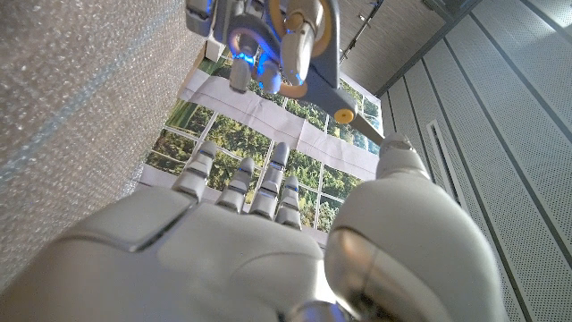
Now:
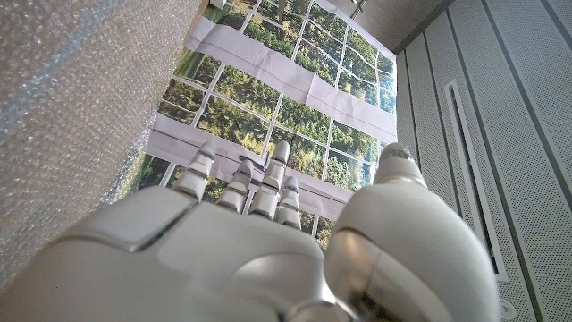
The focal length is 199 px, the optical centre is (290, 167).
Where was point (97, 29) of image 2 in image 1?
[87, 102]
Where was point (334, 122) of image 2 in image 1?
[325, 166]
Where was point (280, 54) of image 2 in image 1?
[271, 102]
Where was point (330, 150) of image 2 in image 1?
[321, 196]
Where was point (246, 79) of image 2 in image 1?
[238, 127]
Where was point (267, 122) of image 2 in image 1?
[258, 169]
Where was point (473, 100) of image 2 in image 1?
[454, 139]
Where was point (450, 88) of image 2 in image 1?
[432, 127]
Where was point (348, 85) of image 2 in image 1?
[336, 129]
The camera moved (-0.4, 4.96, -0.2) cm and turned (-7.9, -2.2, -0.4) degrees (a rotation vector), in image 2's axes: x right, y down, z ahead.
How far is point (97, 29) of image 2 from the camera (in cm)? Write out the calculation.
Match in image 1: (87, 102)
Lens distortion: small, but non-square pixels can throw off triangulation
Depth by eye ≈ 25.6 cm
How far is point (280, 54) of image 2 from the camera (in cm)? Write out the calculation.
Match in image 1: (271, 102)
Lens distortion: small, but non-square pixels can throw off triangulation
Depth by eye ≈ 72.2 cm
